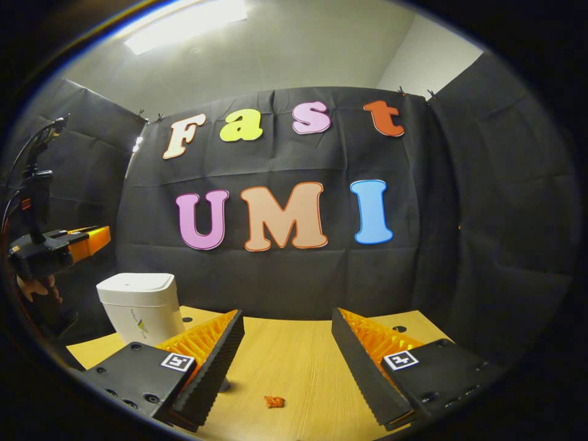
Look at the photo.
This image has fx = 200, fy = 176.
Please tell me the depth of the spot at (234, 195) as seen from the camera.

The spot at (234, 195) sits about 37.3 inches away.

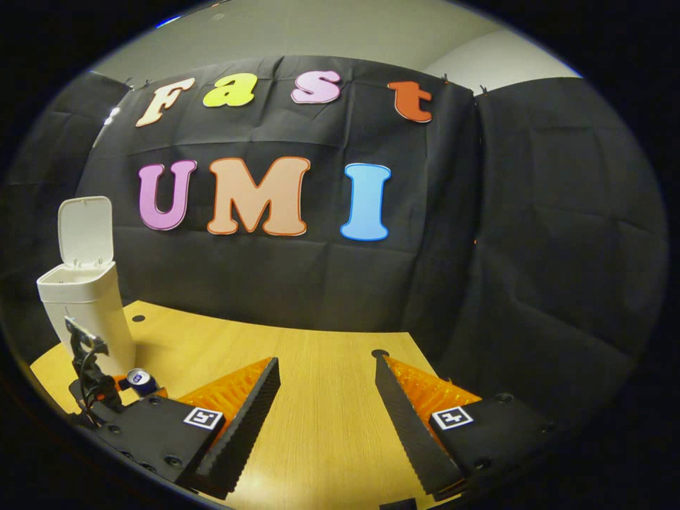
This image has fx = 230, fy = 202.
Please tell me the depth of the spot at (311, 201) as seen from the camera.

The spot at (311, 201) sits about 30.7 inches away.

